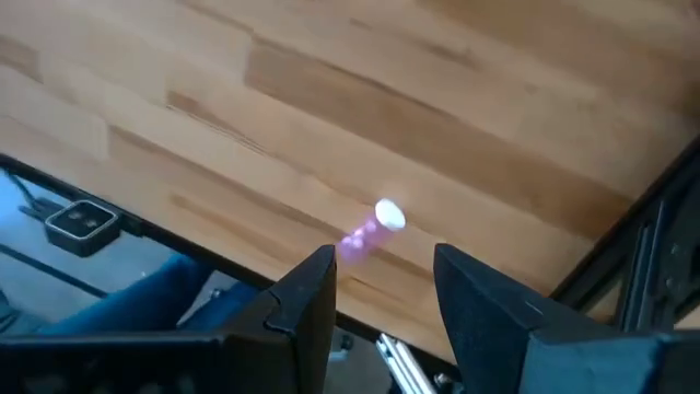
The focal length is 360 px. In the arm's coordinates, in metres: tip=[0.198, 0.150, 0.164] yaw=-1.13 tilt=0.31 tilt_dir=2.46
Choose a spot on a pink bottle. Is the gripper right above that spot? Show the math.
Pink bottle: pixel (372, 228)
Spot straight below the gripper: (440, 112)
Gap right in the picture ≈ -0.048 m
Gap up in the picture ≈ -0.107 m
Picture right, in the arm's axes = (cos(yaw), sin(yaw)) = (cos(-1.13), sin(-1.13)) = (0.427, -0.904)
Picture up, in the arm's axes = (-sin(yaw), cos(yaw)) = (0.904, 0.427)
Move = gap right × picture right + gap up × picture up = -0.048 × (0.427, -0.904) + (-0.107) × (0.904, 0.427) = (-0.117, -0.002) m
New position = tip + move = (0.198, 0.150) + (-0.117, -0.002) = (0.081, 0.148) m
Distance to move = √((-0.117)² + (-0.002)²) = 0.117 m
Lined up (within 0.02 m)? 0.117 ≥ 0.02, so no
